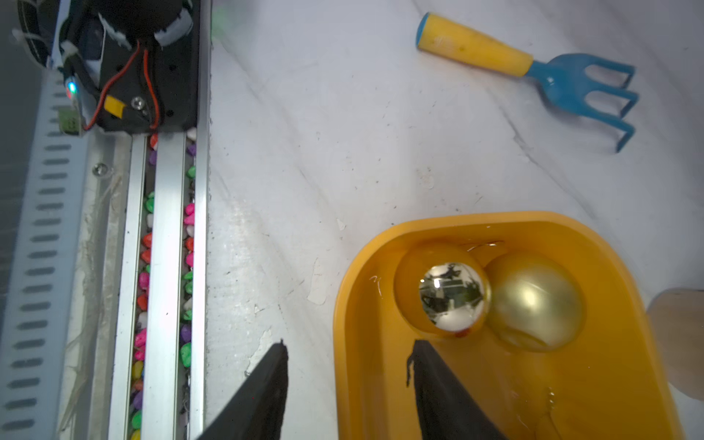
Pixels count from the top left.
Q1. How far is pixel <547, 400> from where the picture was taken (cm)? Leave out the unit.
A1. 17.6

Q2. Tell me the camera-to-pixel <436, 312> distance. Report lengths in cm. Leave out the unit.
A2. 13.8

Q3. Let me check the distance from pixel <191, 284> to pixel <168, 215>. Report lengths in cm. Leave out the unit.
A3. 5.3

